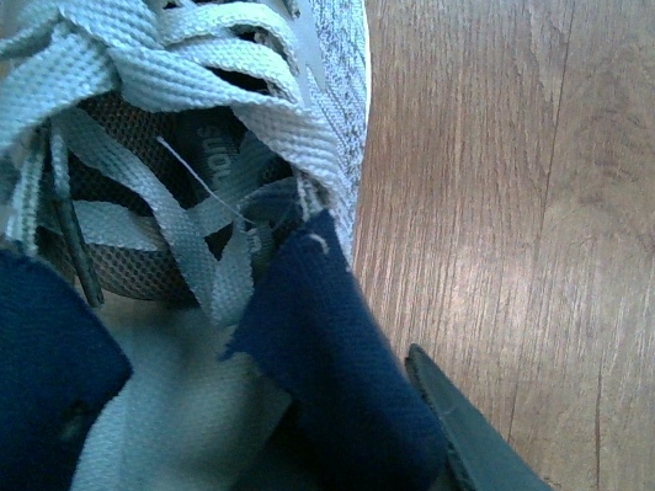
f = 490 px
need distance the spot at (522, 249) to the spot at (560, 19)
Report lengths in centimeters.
Around 8.5 centimeters, point to point.
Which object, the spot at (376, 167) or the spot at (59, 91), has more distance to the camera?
The spot at (376, 167) sits farther back.
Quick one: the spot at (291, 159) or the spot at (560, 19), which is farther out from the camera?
Looks like the spot at (560, 19).
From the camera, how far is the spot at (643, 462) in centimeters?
Maybe 18.2 centimeters.
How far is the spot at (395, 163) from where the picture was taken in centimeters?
Roughly 16.7 centimeters from the viewpoint.
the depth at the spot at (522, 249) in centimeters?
About 17.4 centimeters.
